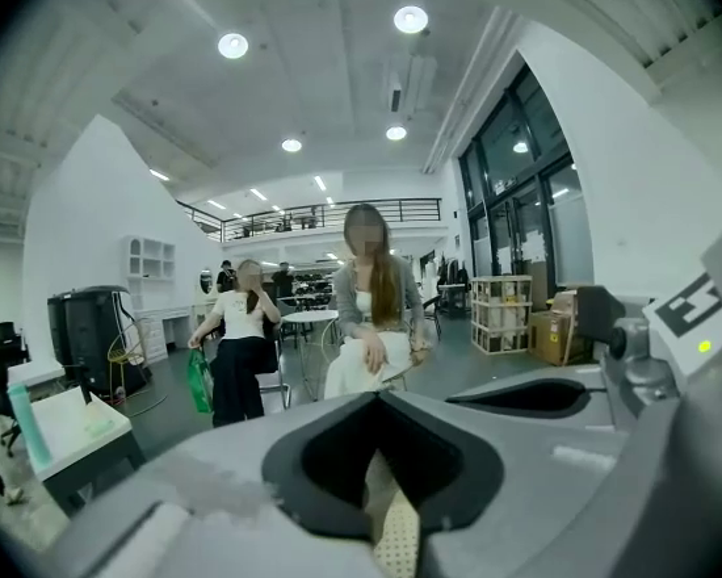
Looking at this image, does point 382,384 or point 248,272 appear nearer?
point 382,384

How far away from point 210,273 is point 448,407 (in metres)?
5.32

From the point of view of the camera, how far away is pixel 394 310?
918 millimetres

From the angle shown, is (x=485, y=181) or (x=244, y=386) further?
(x=485, y=181)

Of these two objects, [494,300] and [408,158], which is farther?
[408,158]

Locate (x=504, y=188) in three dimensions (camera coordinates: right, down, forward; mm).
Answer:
(2648, -1903, 2957)

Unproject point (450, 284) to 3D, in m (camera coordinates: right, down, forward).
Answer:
(2.234, -0.121, 4.650)

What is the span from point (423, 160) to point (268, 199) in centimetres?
498.0

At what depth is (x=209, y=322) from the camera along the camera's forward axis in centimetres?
107.7

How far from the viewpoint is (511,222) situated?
3.01 m

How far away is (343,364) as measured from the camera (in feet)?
2.21

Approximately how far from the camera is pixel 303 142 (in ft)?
14.93

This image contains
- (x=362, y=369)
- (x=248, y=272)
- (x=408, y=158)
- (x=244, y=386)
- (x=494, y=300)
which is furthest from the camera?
(x=408, y=158)

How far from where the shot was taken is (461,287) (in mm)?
4164

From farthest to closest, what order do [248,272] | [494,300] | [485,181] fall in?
[485,181] > [494,300] > [248,272]

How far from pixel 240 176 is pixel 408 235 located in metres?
5.41

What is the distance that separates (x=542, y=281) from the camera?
95.84 inches

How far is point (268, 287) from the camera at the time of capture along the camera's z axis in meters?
1.53

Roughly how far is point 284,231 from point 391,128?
4.08m

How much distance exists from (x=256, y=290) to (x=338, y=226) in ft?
15.60

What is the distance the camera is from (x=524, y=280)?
181.8cm

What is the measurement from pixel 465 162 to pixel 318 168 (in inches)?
161.29

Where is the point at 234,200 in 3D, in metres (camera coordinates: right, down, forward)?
(-4.214, -2.946, 5.720)
